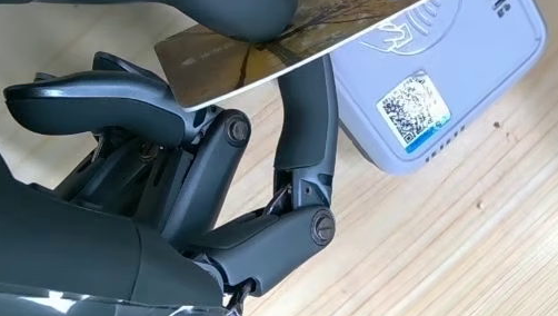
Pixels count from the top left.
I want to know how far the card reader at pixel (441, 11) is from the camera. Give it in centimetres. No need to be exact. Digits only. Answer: 16
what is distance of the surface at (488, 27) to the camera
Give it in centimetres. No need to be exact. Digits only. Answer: 17
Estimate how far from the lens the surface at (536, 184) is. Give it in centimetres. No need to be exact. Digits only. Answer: 23
